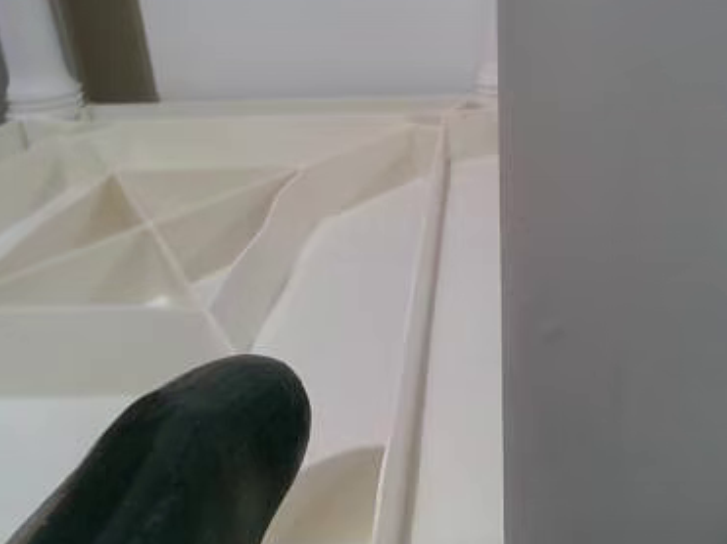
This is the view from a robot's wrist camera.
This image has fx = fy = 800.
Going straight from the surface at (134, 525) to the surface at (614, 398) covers 1.7 inches.
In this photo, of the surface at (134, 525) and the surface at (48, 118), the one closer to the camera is the surface at (134, 525).
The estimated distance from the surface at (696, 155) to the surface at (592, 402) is 0.9 inches.
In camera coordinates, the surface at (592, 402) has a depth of 2.8 inches.
